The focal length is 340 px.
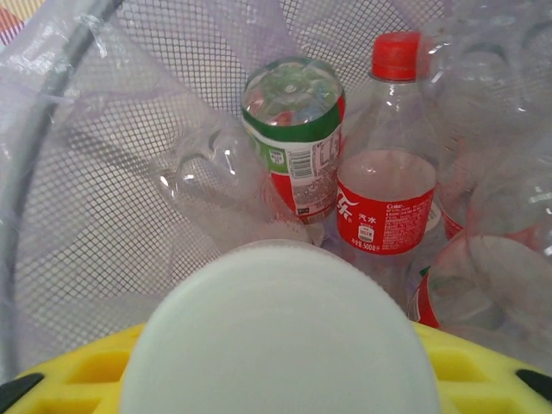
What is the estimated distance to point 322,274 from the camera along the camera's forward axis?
0.188 ft

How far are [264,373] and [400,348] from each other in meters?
0.022

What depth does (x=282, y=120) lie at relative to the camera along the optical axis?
18.4cm

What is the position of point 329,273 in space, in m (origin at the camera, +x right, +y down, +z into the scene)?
(0.010, 0.011, 0.057)

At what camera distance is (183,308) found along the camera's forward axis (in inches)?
2.16

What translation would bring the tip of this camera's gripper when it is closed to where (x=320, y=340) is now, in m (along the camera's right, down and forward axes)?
(0.006, -0.014, -0.040)

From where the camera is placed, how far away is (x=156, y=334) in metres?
0.053

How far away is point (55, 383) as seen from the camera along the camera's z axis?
0.060 m

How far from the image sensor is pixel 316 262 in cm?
5.9

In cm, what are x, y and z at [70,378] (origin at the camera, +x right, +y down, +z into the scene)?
(-3.7, 3.1, 6.2)

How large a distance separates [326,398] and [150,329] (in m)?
0.029

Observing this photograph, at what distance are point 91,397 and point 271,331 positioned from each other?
3.3cm

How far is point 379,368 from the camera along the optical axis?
51mm

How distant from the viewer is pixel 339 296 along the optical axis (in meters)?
0.056

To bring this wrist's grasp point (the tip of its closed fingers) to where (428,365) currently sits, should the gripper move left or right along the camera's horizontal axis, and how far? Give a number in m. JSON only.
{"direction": "right", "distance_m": 0.024}

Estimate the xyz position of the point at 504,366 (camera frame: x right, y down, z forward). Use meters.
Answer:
(0.044, 0.030, 0.064)

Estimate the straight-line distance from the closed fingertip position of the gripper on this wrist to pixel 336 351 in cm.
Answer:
4.4

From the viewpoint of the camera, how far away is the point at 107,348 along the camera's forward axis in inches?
2.82

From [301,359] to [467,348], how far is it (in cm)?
4.0

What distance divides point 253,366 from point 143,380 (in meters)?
0.016

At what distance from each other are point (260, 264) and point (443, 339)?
0.045 m
